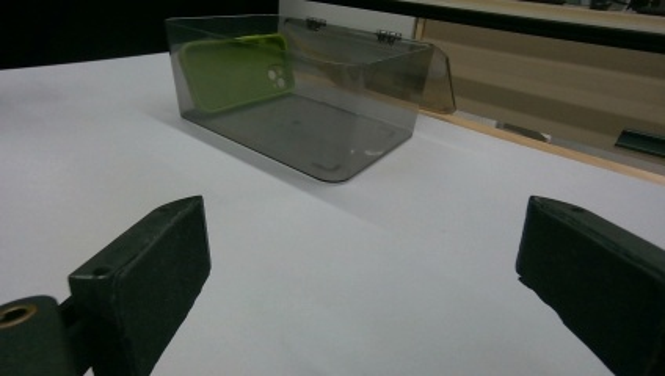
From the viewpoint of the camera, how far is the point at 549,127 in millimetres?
1288

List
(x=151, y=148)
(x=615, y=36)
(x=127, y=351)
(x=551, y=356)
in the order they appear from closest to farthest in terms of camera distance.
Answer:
(x=127, y=351) → (x=551, y=356) → (x=151, y=148) → (x=615, y=36)

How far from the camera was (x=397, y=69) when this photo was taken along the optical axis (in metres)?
0.286

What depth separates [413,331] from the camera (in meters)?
0.174

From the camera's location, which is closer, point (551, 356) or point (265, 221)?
point (551, 356)

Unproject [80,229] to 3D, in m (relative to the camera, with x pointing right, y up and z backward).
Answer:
(-0.161, -0.027, -0.217)

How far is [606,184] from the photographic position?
0.330 meters

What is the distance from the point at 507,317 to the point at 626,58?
4.258ft

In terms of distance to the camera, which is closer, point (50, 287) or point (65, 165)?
point (50, 287)

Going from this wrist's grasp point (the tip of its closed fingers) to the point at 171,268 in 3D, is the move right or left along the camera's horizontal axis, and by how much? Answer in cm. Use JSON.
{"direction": "left", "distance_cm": 4.4}

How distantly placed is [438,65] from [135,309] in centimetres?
38.8

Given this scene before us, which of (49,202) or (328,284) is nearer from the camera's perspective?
(328,284)

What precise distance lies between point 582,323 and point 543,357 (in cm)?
11.8

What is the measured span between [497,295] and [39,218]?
0.293m

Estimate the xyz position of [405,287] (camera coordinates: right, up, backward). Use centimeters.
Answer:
(4.3, -5.8, -19.9)

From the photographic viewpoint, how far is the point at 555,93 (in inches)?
48.10

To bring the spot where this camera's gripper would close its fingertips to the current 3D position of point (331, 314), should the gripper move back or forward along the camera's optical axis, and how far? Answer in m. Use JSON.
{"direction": "forward", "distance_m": 0.067}

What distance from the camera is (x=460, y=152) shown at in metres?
0.365

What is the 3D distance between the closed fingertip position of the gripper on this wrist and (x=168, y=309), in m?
0.062

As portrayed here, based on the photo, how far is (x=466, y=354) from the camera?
0.543 feet

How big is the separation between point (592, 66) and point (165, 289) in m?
1.448

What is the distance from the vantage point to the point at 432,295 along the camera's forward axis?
196mm

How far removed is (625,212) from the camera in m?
0.290

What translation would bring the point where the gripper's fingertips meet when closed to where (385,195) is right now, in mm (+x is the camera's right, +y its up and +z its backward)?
(35, 0, -169)

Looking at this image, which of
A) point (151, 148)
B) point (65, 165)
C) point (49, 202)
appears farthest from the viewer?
point (151, 148)

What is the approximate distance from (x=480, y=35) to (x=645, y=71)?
1.696 ft

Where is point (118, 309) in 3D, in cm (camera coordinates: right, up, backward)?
(-3.6, -2.1, -5.8)
